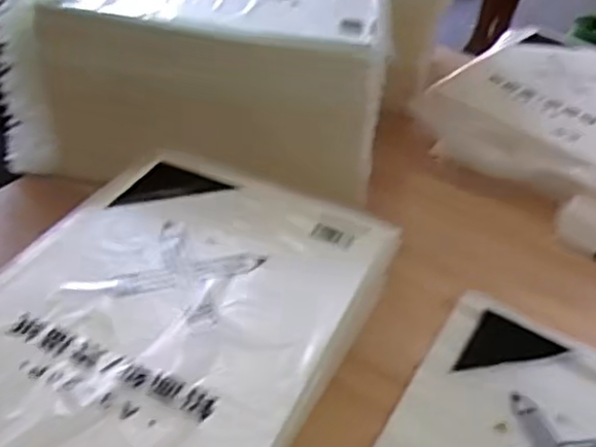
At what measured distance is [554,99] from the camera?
116.8 centimetres

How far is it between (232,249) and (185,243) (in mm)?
49

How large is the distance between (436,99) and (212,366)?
775 mm

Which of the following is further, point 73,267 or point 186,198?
point 186,198

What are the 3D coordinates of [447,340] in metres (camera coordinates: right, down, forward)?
(0.180, 0.141, 0.820)

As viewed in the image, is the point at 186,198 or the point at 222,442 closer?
the point at 222,442

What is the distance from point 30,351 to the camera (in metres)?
0.59

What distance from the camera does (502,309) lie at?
33.95 inches

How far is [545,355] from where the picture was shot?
813mm

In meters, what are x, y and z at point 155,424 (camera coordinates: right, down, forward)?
(-0.113, 0.160, 0.547)

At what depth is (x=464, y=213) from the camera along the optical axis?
101.9cm

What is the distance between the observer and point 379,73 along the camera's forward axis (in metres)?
0.84

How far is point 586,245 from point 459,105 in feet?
1.13

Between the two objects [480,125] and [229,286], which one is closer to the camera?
[229,286]

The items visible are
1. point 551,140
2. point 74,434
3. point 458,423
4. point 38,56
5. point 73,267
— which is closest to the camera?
point 74,434

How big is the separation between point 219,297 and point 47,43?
47.7 cm

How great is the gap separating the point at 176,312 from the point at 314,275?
0.473 ft

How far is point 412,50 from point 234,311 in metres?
0.71

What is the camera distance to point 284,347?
0.62m

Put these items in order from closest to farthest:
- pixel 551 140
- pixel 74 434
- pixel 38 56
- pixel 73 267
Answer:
1. pixel 74 434
2. pixel 73 267
3. pixel 38 56
4. pixel 551 140

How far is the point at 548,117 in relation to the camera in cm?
111.9

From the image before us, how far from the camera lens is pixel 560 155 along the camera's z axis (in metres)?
1.07

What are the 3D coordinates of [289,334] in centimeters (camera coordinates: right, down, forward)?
(-0.8, 10.2, 63.2)
